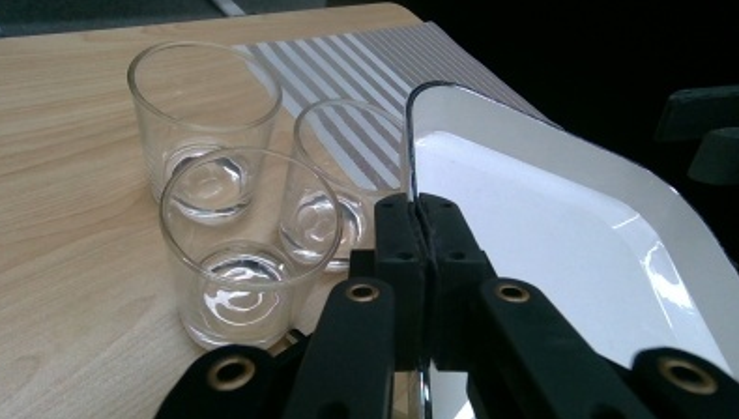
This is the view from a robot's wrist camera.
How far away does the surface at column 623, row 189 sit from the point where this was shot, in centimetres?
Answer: Approx. 18.9 centimetres
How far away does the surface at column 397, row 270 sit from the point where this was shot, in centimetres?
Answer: Approx. 7.3 centimetres
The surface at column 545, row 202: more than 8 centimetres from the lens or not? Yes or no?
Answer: Yes
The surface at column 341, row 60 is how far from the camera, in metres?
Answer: Approx. 0.420 metres
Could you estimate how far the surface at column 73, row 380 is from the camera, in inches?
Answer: Approx. 7.2 inches
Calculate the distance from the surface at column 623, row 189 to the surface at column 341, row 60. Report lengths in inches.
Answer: Approx. 12.2 inches
